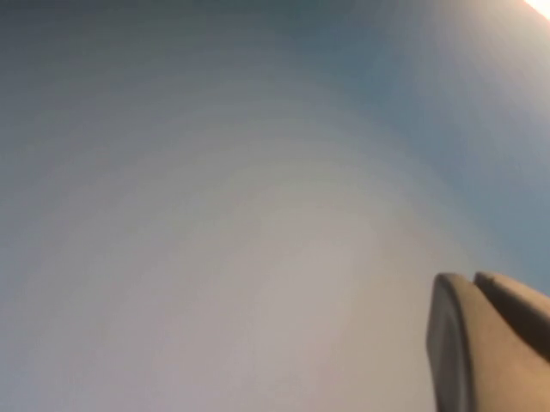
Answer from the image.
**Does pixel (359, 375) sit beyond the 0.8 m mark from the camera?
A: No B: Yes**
B: Yes

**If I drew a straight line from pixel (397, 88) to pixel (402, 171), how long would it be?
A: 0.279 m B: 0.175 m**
B: 0.175 m

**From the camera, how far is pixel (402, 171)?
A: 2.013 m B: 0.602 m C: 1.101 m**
C: 1.101 m

